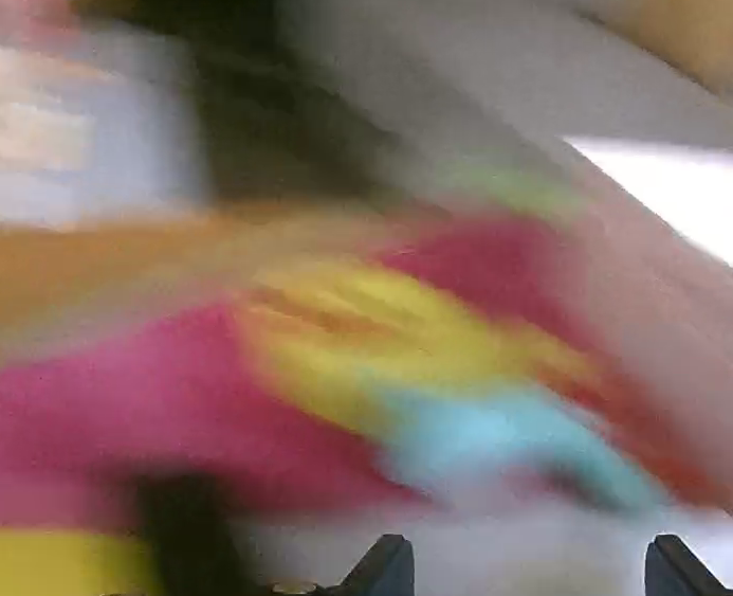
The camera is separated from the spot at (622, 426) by 26.7 centimetres.
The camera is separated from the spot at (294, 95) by 185.6 centimetres.
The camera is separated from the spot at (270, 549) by 20.3 centimetres.
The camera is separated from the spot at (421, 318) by 31.9 centimetres.
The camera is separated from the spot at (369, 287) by 33.5 centimetres.
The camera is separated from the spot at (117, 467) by 22.2 centimetres.
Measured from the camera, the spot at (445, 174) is 104.7 centimetres away.
